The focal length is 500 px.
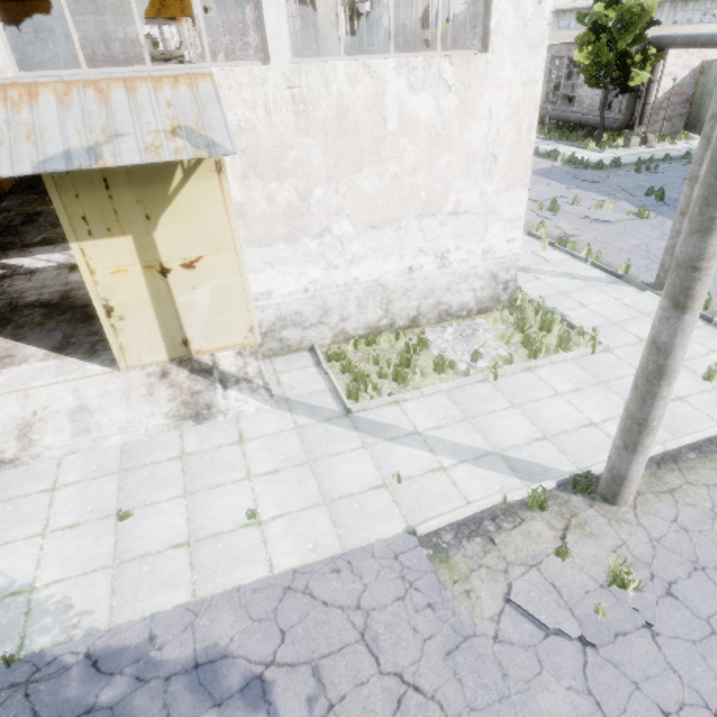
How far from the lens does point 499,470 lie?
782cm

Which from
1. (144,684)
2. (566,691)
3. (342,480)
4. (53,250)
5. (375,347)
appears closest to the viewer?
(566,691)

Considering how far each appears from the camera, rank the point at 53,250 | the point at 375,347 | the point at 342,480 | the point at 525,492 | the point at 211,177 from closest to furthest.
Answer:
the point at 525,492, the point at 342,480, the point at 211,177, the point at 375,347, the point at 53,250

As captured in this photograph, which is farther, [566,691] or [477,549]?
[477,549]

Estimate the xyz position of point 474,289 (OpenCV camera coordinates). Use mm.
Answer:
(2842, -1617, 12285)

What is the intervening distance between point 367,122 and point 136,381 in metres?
6.69

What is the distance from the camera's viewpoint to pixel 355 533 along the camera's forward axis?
693 centimetres

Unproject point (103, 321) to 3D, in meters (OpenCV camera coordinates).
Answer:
(-4.82, -0.65, 9.91)

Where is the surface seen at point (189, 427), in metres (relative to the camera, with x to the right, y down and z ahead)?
(-3.11, 1.32, 9.37)

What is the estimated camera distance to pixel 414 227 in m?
11.1

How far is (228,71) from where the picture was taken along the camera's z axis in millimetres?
8783

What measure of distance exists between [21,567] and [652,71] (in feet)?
119

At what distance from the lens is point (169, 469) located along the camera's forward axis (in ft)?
27.5

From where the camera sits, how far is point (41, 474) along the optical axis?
8502 mm

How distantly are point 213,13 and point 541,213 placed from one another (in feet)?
82.8

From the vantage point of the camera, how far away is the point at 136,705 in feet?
16.8

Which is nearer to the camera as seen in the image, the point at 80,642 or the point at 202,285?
the point at 80,642

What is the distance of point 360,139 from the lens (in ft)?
32.5

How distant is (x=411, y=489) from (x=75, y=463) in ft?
19.0

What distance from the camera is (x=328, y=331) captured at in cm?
1156

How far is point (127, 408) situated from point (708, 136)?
45.2ft

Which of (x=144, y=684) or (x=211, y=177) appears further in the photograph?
(x=211, y=177)

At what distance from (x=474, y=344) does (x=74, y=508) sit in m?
8.18
